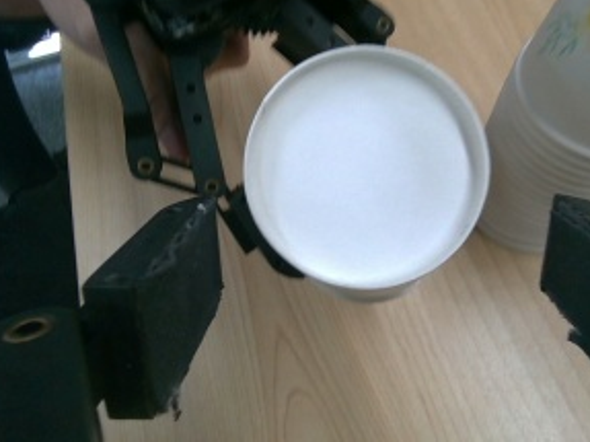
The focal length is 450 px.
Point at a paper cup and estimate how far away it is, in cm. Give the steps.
Pixel: (366, 161)
Edges: (280, 81), (451, 253)
Size in the image = √((451 − 280)² + (253 − 81)²) = 243 px
Physical size ≈ 6.3 cm
Distance = focal length × physical size ÷ size in the image = 450 × 6.3 ÷ 243 = 11.7 cm
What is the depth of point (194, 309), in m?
0.081
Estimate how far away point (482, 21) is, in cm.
32.3
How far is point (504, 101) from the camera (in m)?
0.187
